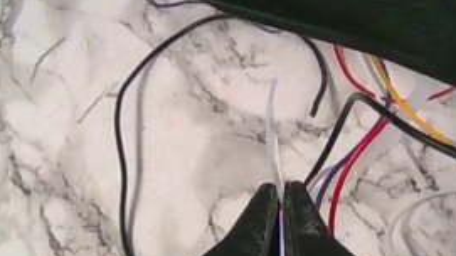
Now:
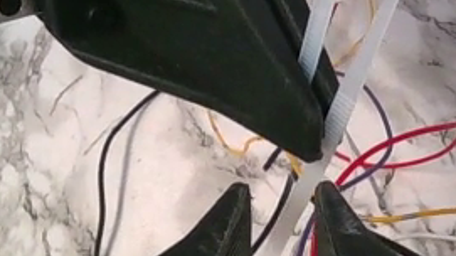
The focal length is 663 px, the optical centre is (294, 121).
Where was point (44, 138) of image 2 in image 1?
[27, 107]
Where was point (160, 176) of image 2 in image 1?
[171, 144]
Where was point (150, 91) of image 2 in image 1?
[147, 55]
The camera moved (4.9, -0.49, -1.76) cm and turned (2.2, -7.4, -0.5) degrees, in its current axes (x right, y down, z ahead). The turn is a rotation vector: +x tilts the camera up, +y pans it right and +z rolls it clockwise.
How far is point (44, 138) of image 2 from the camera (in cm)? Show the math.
Match in image 1: (27, 107)
Lens distortion: small
Corrected for the turn = (27, 107) rotated by (-2.2, 7.4, 0.5) degrees = (122, 131)
Shift in x = 122 - 44 = 78 px
Pixels from centre = 122 - 294 = -172 px
Depth = (focal length * move right - pixels from centre * move ahead) / shift = (663 * 4.9 - (-172) * (-1.76)) / 78 = (3248.7 - 302.72) / 78 = 2945.98 / 78 = 37.8 cm
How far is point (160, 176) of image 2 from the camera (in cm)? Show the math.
Match in image 1: (171, 144)
Lens distortion: small
Corrected for the turn = (171, 144) rotated by (-2.2, 7.4, 0.5) degrees = (258, 168)
Shift in x = 258 - 160 = 98 px
Pixels from centre = 258 - 294 = -36 px
Depth = (focal length * move right - pixels from centre * move ahead) / shift = (663 * 4.9 - (-36) * (-1.76)) / 98 = (3248.7 - 63.36) / 98 = 3185.34 / 98 = 32.5 cm
